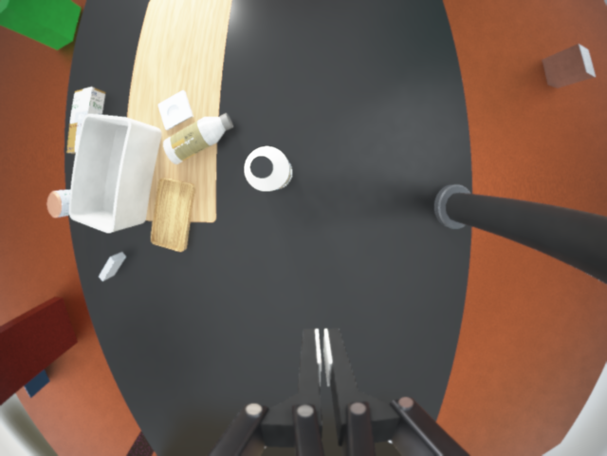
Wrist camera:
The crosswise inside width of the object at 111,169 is 0.122 m.
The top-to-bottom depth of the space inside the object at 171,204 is 0.013 m.
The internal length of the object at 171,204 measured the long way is 0.134 m.
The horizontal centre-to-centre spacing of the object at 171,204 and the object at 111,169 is 0.146 m.
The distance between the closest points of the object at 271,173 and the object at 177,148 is 0.079 m.
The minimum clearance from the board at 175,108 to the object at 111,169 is 0.015 m.
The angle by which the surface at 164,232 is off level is 0 degrees.
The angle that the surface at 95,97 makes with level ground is 89 degrees.
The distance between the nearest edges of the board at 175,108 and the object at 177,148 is 0.030 m.
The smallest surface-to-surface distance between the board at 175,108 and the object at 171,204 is 0.098 m.
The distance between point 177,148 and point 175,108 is 0.110 m.
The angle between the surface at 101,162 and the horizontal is 90 degrees.
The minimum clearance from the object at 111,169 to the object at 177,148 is 0.031 m.
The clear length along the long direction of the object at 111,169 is 0.196 m.
